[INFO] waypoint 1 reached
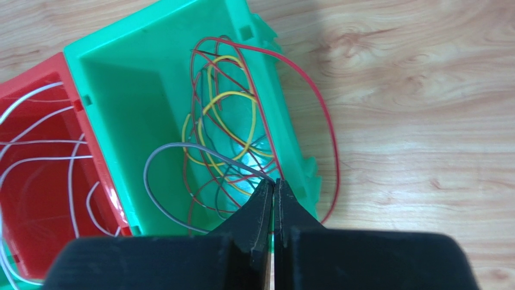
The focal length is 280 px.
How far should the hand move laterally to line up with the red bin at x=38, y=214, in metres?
0.200 m left
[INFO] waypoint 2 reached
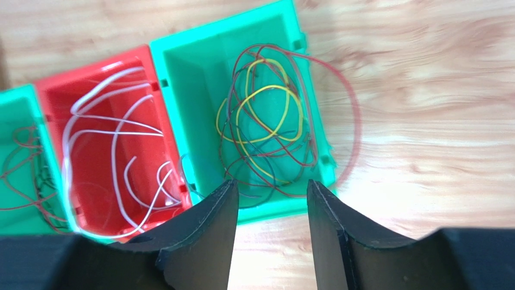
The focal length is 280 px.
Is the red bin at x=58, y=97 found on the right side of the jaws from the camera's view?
no
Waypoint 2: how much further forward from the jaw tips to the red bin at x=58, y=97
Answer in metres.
around 0.121 m
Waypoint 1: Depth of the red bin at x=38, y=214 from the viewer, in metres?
around 0.236 m
